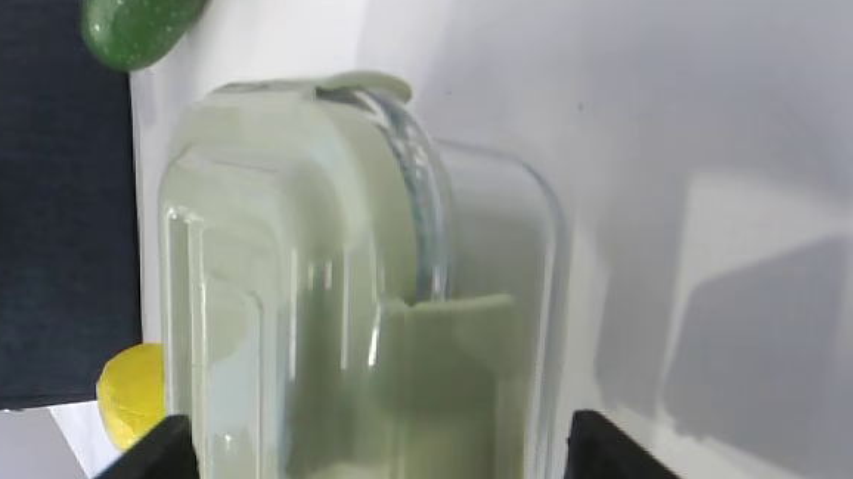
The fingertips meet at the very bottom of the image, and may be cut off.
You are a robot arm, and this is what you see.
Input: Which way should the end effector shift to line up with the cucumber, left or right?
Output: left
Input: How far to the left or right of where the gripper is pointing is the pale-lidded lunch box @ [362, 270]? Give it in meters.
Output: left 0.002 m
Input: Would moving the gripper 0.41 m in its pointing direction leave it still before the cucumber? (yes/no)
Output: no
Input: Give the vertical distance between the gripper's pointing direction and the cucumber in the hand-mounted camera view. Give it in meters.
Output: up 0.059 m
